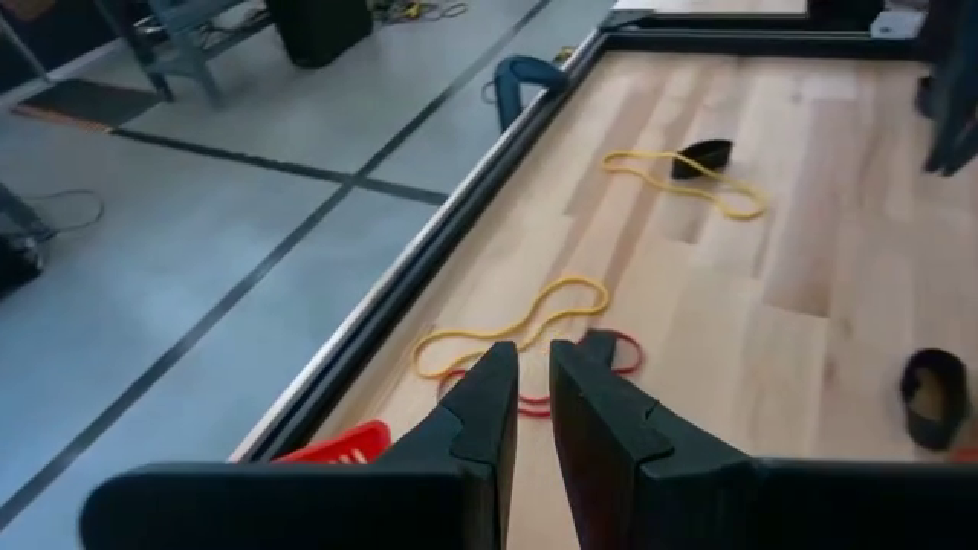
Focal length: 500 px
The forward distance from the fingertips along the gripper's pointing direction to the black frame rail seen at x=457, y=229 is 31.9 centimetres.
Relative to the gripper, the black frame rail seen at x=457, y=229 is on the left.
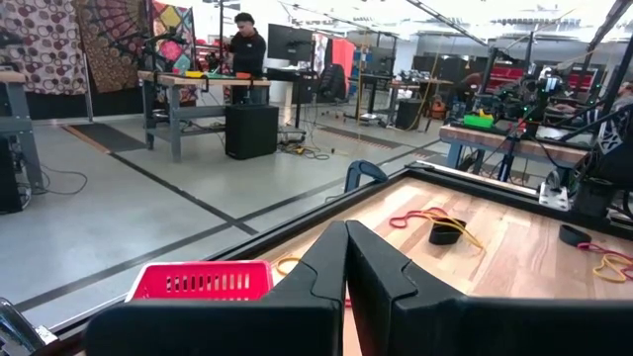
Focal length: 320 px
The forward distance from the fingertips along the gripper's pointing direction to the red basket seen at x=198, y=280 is 14.5 centimetres.
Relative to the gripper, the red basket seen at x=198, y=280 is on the left.
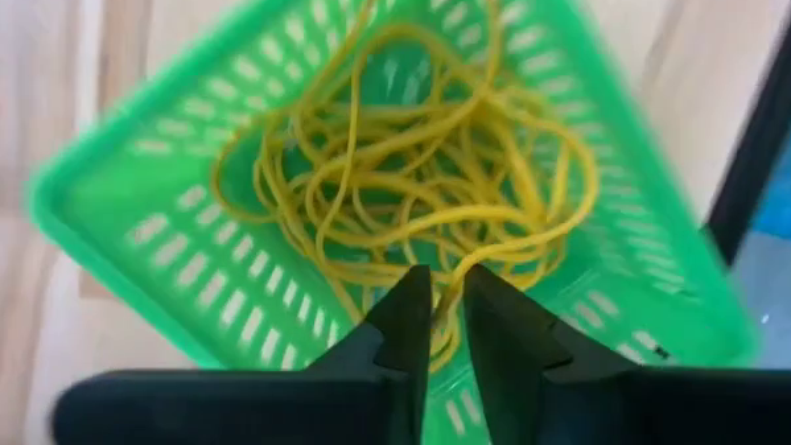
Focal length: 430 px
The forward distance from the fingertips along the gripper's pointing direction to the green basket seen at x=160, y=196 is 0.8 centimetres.
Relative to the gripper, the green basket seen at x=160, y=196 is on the left.
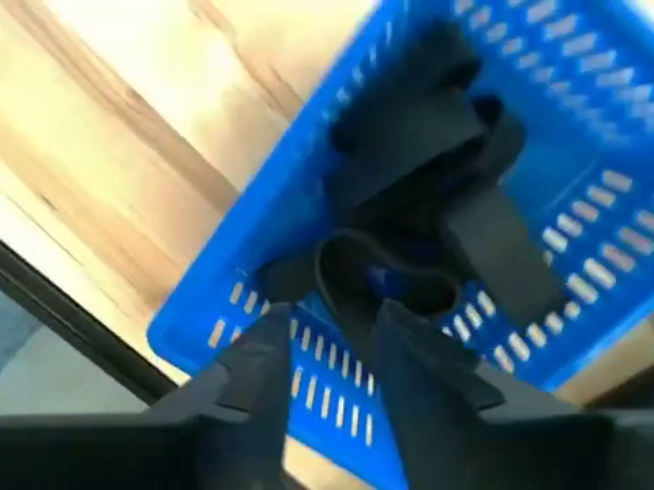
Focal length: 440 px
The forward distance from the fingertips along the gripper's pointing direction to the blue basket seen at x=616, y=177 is 5.6 centimetres.
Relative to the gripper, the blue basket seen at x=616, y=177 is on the right.
